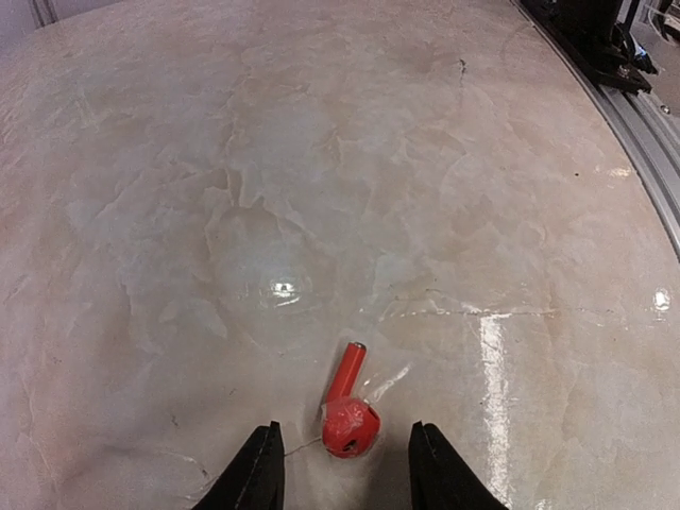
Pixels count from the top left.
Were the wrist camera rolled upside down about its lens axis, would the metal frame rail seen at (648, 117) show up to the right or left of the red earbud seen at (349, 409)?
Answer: Left
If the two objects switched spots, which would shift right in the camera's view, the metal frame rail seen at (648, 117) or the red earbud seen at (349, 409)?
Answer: The red earbud
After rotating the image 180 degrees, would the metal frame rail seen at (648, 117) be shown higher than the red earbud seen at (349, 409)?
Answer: No
